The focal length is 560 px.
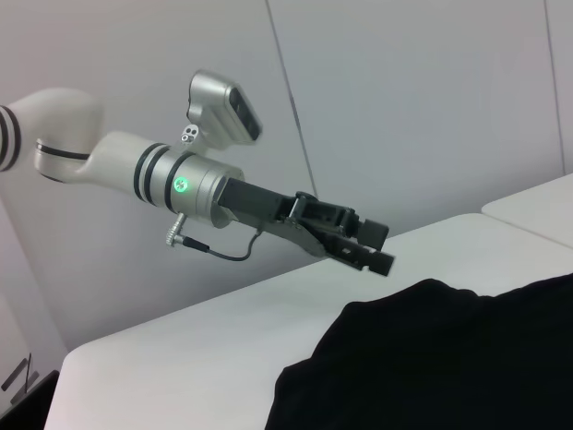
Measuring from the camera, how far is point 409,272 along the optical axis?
679 mm

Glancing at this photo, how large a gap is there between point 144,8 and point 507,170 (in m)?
0.58

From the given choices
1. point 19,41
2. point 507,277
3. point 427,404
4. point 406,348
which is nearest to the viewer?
point 427,404

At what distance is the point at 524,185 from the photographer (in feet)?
2.91

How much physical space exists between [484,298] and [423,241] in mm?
200

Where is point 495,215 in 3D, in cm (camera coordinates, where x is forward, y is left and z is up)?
(77.5, -28.9, -0.1)

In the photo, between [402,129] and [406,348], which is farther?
[402,129]

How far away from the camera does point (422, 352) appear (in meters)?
0.50

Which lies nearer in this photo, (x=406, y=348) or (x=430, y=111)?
(x=406, y=348)

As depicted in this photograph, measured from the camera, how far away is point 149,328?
0.73 meters

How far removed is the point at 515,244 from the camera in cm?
67.5

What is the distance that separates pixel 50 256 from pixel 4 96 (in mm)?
224

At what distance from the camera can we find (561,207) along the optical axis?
2.427ft

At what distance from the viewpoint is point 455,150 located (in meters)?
0.85

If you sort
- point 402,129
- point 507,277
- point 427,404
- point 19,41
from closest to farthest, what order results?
point 427,404
point 507,277
point 19,41
point 402,129

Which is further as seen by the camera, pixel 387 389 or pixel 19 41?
pixel 19 41

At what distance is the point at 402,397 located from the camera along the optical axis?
0.46 meters

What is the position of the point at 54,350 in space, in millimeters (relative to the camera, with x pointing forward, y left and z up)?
(845, 346, -202)

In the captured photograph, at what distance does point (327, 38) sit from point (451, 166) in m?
0.27

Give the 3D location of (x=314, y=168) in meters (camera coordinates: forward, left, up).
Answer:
(0.834, -0.041, 0.070)

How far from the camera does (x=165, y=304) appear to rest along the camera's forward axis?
84.8cm

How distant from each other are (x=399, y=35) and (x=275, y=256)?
0.37 m

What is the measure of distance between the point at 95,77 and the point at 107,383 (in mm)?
391
